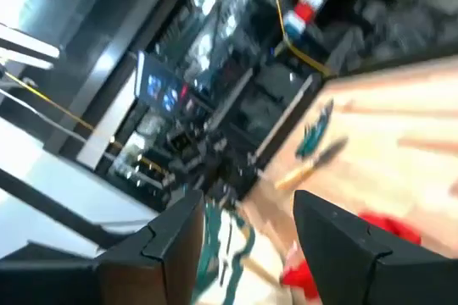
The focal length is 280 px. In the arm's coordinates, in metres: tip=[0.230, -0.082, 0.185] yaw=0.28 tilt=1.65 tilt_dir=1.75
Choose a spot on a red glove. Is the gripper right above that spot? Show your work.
Red glove: at (296, 278)
Going straight down, the gripper lands: below the image
Gap right in the image: about -0.086 m
Gap up in the image: about 0.145 m
Image right, in the arm's axes = (cos(yaw), sin(yaw)) = (cos(0.28), sin(0.28)) = (0.961, 0.276)
Image up, in the arm's axes = (-sin(yaw), cos(yaw)) = (-0.276, 0.961)
Move = gap right * image right + gap up * image up = -0.086 * (0.961, 0.276) + 0.145 * (-0.276, 0.961) = (-0.123, 0.116) m
Target = tip + move = (0.230, -0.082) + (-0.123, 0.116) = (0.107, 0.034) m
Distance to move = sqrt((-0.123)^2 + 0.116^2) = 0.169 m
Lined up (within 0.02 m)? 0.169 >= 0.02, so no
